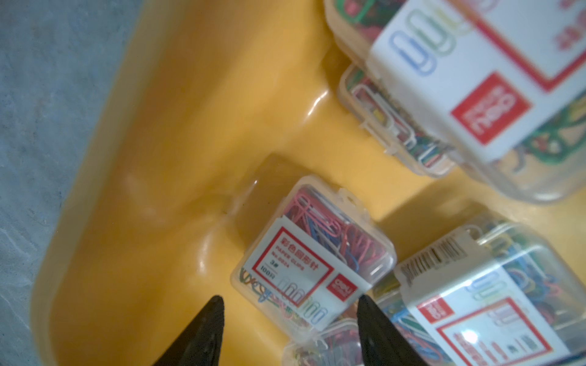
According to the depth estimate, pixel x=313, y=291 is 9.8 centimeters from the camera.
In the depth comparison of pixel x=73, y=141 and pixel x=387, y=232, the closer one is pixel x=387, y=232.
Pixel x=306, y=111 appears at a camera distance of 9.8 centimeters.
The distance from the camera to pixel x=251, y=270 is 10.3 centimeters.
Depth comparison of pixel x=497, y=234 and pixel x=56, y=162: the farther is pixel x=56, y=162.
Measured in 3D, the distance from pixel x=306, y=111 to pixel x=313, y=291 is 8.0 centimeters.
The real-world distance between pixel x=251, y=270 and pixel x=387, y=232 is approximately 7.3 centimeters.
